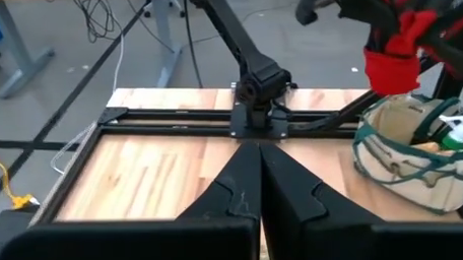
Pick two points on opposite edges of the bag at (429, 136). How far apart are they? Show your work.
Physical span ≈ 17.9 cm
Opposite edges: (399, 194), (450, 99)
Span in pixels = √((450 − 399)² + (194 − 99)²) = 108 px
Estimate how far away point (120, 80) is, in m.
2.552
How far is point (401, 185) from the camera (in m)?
0.539
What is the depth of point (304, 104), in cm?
81.3
